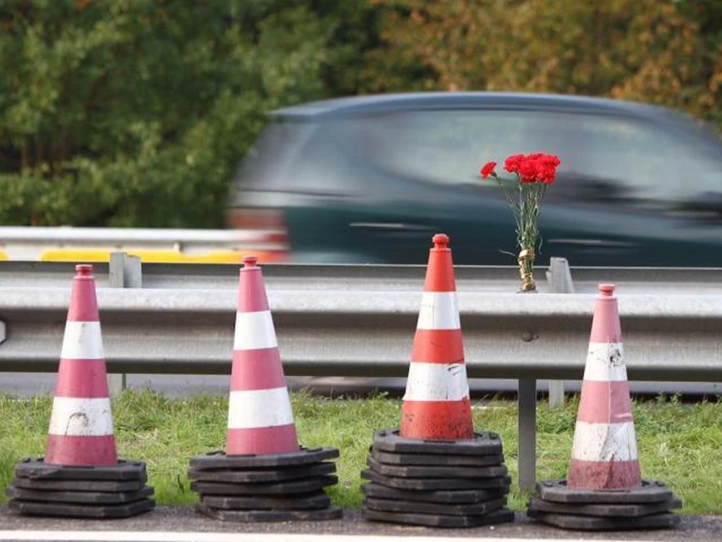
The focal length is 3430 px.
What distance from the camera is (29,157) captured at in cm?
5404

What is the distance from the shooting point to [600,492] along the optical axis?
10996 mm

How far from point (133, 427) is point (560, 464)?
97.9 inches

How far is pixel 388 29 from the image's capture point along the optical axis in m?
57.2

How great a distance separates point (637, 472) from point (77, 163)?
4016 cm

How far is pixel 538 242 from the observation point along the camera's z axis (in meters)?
20.4

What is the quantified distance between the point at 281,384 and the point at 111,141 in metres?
41.2

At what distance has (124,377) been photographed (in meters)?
18.1

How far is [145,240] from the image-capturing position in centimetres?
3212

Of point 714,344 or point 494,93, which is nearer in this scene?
point 714,344

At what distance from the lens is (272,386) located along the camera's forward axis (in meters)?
11.4

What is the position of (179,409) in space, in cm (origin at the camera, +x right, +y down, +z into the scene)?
(-86, 66, 1629)

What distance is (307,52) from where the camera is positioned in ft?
174

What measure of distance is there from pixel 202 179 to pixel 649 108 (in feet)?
98.3

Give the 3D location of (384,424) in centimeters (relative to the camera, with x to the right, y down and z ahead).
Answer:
(11, 70, 1568)

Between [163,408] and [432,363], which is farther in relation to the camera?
[163,408]

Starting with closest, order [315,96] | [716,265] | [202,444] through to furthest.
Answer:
[202,444], [716,265], [315,96]

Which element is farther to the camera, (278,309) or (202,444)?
(202,444)

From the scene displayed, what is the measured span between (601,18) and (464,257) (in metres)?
30.4

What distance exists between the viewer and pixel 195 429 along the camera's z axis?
15098mm

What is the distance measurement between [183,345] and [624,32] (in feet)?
130

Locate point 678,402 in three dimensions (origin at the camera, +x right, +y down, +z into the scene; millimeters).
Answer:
(1593, 661, 17227)

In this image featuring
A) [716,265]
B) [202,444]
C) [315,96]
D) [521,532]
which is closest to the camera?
[521,532]
